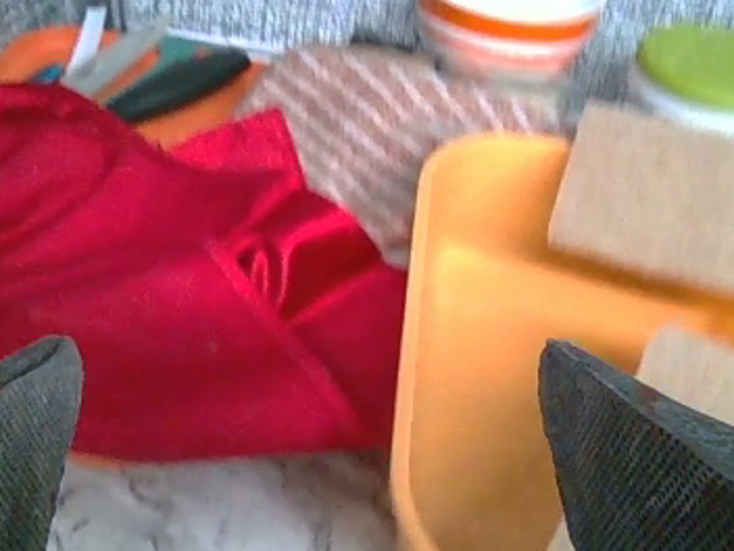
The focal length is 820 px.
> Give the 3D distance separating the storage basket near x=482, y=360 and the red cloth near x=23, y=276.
20.9 centimetres.
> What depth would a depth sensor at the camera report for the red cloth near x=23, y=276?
35.0 centimetres.
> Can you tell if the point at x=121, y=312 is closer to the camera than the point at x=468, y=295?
Yes.
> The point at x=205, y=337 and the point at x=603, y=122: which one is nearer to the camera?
The point at x=205, y=337.
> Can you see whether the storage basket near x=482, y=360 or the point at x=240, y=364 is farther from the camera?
The storage basket near x=482, y=360.
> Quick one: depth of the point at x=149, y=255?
34.1 centimetres.
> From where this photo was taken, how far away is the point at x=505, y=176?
40.3 centimetres.
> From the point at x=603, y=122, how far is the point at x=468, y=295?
10.5 centimetres.
